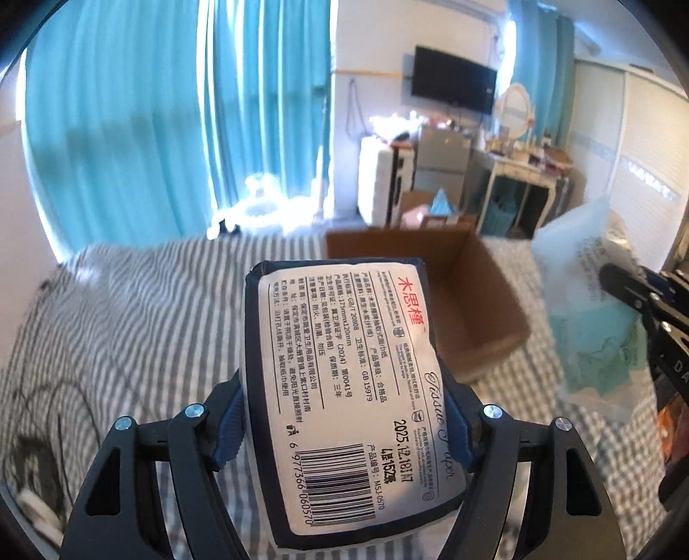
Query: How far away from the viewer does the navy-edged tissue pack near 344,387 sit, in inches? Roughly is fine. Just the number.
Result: 3
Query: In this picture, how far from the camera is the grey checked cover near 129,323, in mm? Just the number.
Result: 316
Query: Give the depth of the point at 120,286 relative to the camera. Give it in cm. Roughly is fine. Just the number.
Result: 39
